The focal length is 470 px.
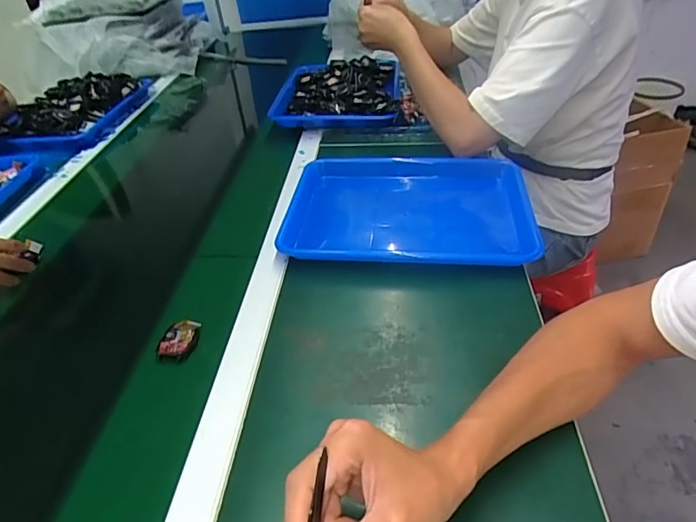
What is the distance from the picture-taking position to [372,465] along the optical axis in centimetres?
29.6

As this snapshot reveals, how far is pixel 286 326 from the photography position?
20.50 inches

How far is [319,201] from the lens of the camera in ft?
2.332

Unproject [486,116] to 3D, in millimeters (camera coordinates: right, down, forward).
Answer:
(209, -219, 717)

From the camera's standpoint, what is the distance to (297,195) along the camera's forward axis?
708mm

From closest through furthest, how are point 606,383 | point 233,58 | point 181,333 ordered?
1. point 606,383
2. point 181,333
3. point 233,58

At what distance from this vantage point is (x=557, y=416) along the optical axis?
1.272 feet

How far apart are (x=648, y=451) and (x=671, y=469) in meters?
0.054

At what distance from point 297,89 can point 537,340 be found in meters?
0.778

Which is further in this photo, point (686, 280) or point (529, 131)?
point (529, 131)

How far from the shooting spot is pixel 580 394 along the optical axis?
0.393m

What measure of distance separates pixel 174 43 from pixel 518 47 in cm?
89.7

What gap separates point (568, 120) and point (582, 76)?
7.7 cm

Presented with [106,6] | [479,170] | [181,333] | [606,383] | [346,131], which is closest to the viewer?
[606,383]

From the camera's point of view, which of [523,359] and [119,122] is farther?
[119,122]

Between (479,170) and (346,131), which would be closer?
(479,170)

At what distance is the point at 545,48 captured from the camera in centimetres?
69.4

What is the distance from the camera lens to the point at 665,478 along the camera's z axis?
3.443 ft

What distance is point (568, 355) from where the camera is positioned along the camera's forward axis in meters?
0.400

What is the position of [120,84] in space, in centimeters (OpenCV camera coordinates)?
(-51.9, -40.2, 108.0)

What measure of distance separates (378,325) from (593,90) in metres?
0.555

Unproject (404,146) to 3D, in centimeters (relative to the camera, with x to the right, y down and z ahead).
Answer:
(10.2, -20.9, 86.3)

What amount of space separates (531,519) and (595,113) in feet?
2.235
